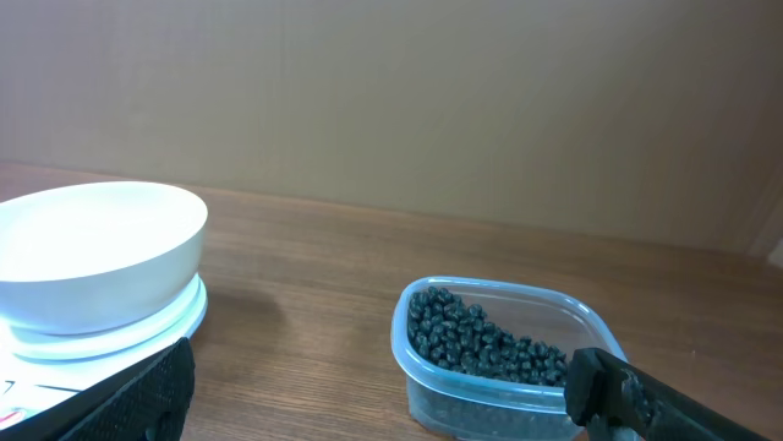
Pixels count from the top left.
The gap from the gripper tips to the bowl @ (x=102, y=240) is around 386 mm.
